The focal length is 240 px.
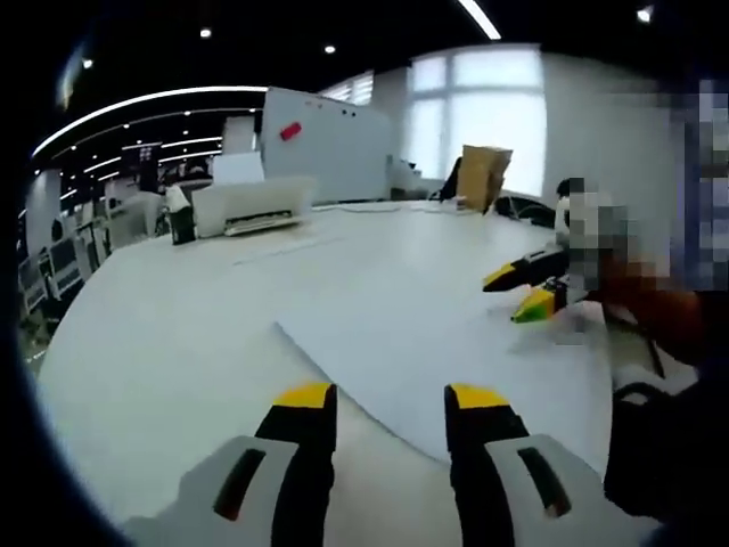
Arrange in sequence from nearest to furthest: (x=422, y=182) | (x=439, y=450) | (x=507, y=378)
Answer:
1. (x=439, y=450)
2. (x=507, y=378)
3. (x=422, y=182)

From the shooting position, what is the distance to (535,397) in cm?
15.5

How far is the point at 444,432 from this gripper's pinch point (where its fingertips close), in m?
0.073

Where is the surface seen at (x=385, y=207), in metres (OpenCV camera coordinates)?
(0.004, -0.324, 1.139)

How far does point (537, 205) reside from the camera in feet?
3.783

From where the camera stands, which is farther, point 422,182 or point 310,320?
point 422,182

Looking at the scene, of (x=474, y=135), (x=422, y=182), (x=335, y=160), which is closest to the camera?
(x=335, y=160)

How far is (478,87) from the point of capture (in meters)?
1.874

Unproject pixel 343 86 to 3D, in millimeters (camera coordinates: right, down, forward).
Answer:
(-699, -3189, 3099)

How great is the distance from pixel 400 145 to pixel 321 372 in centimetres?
310.8

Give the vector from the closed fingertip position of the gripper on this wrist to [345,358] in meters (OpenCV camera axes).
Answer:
(-0.032, 0.024, 0.080)

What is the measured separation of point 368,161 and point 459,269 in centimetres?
119.5

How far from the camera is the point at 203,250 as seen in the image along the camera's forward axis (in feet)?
1.542

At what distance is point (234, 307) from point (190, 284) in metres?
0.141

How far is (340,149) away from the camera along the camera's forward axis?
1192mm

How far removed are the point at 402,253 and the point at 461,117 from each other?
2.485 m

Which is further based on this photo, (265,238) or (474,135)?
(474,135)

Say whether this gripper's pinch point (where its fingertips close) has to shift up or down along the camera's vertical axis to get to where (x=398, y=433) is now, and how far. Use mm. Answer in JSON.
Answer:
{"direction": "down", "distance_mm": 55}

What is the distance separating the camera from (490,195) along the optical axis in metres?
1.477

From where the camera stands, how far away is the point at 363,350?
0.711 feet

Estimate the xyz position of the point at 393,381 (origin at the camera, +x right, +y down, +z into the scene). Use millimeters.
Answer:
(7, 86, 182)

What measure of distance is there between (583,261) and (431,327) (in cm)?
19.7

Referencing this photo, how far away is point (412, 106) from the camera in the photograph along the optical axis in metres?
2.470

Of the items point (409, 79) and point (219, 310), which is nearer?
point (219, 310)

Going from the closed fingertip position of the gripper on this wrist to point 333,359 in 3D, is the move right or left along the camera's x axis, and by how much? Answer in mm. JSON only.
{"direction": "left", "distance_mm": 43}

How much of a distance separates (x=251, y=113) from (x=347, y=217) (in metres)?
5.590

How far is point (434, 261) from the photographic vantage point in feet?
1.504
